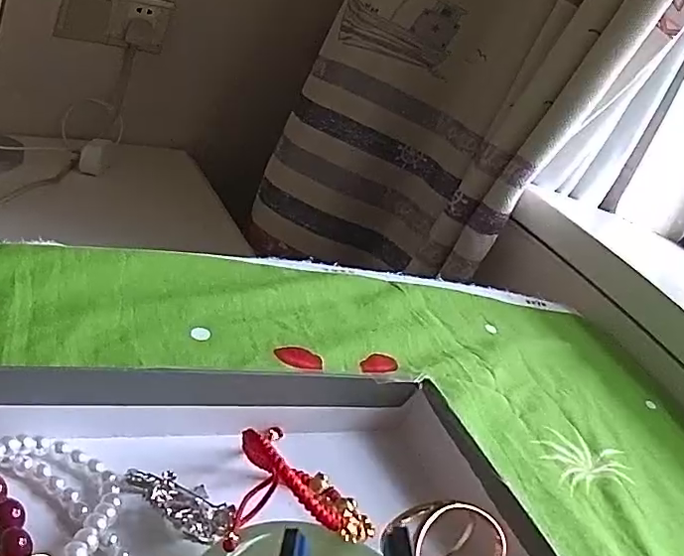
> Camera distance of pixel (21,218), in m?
Looks like 0.636m.
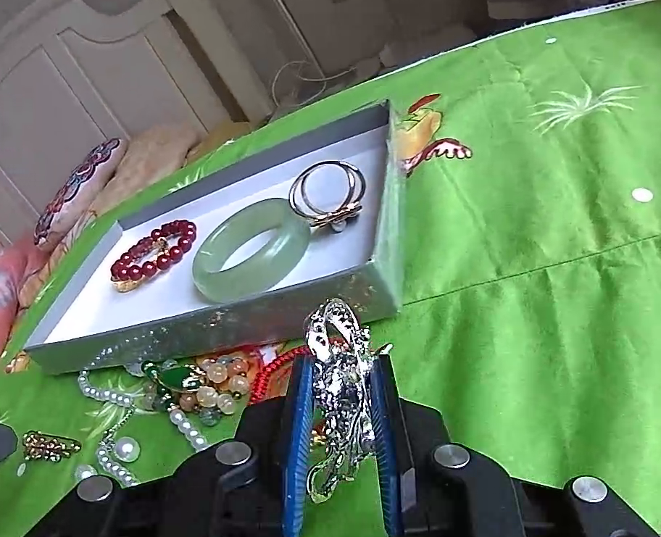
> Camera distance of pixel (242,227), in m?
Looks like 0.292m.
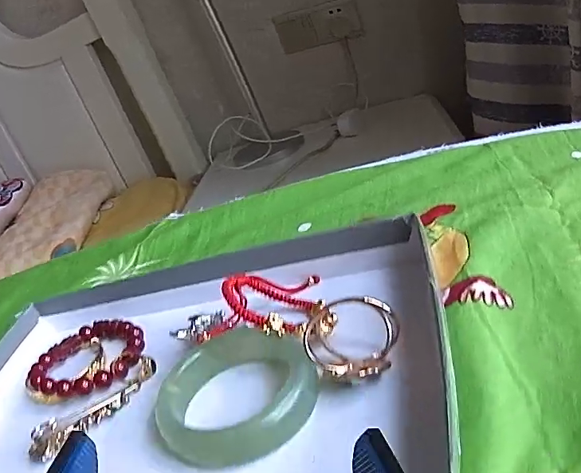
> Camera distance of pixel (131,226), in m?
Looks like 0.942m.
